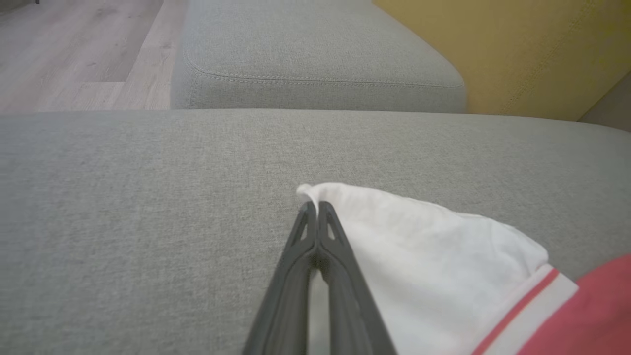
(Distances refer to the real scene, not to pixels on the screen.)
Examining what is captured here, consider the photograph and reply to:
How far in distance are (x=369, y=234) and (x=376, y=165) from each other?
76mm

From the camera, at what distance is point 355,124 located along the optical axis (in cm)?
22.7

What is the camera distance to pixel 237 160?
169 millimetres

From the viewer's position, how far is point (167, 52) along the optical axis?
1.04 m

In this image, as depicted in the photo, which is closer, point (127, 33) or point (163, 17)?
point (127, 33)

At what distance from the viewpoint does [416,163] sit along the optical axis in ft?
0.64

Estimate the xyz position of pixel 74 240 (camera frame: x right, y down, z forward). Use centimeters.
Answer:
(-11.9, 2.6, 11.4)

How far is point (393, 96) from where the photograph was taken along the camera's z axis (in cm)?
41.6

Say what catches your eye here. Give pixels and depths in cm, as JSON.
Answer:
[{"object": "white sleeve", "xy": [419, 257], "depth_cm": 12.1}]

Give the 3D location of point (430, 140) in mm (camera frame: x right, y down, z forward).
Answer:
(107, -45, 225)

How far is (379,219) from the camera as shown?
12.8cm

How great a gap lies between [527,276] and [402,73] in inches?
15.36

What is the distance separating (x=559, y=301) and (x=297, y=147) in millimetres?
178

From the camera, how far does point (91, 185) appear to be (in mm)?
137

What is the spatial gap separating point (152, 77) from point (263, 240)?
41.67 inches

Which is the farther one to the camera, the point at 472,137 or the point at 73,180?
the point at 472,137

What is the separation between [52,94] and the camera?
0.73 metres

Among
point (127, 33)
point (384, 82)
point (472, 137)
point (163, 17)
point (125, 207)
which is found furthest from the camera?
point (163, 17)
